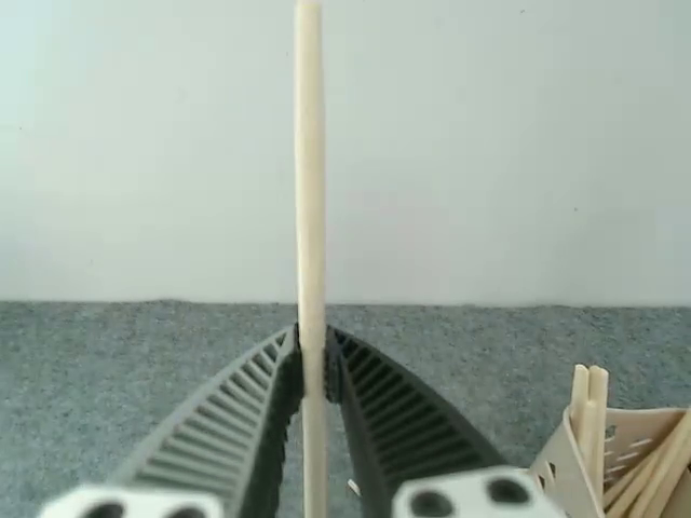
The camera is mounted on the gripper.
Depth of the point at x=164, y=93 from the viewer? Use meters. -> 0.375 m
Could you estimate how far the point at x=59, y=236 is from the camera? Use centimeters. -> 44.8 cm
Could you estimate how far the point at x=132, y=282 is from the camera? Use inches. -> 19.1 in
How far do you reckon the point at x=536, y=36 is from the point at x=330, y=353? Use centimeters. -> 35.3 cm
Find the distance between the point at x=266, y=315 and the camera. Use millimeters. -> 503 mm
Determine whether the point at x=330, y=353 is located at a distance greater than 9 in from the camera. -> no
